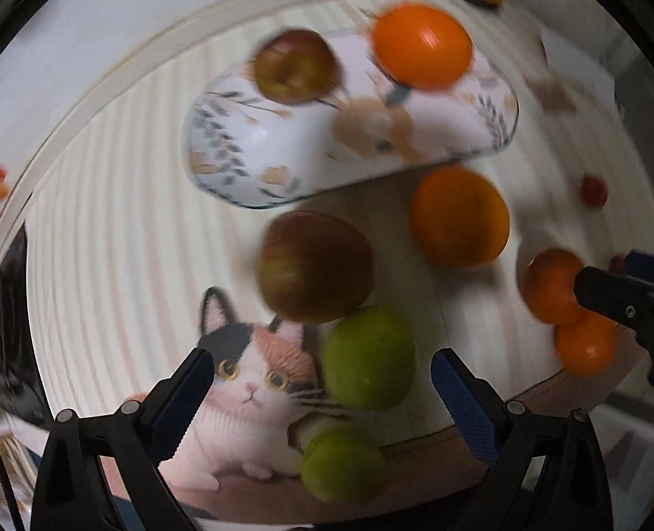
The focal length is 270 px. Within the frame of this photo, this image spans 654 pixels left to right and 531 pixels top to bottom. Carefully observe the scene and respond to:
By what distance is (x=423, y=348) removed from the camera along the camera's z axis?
167 mm

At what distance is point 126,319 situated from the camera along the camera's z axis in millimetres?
198

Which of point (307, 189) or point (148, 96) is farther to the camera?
point (148, 96)

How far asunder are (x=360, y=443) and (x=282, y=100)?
240 mm

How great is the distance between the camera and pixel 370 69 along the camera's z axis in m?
0.188

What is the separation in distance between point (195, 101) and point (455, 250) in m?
0.273

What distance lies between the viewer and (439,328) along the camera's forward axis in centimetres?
16.8

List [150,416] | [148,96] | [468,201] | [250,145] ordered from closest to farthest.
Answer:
[150,416] → [468,201] → [250,145] → [148,96]

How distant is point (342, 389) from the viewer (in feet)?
0.425

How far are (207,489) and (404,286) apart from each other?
0.845ft

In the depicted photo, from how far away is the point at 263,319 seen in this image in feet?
0.599

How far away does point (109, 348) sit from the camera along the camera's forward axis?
19.8 cm

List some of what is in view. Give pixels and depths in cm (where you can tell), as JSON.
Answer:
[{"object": "big orange", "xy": [422, 44]}, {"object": "brownish-red apple", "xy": [295, 65], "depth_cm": 14.4}, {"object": "plate", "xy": [490, 118], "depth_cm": 16.6}]

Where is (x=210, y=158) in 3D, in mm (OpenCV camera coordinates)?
(-89, -83, 182)

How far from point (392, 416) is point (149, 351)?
8.11 inches

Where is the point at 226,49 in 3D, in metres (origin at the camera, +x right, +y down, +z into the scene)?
(-0.115, -0.255, 0.223)

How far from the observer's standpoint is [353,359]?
12.8cm

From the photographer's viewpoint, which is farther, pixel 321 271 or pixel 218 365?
pixel 218 365
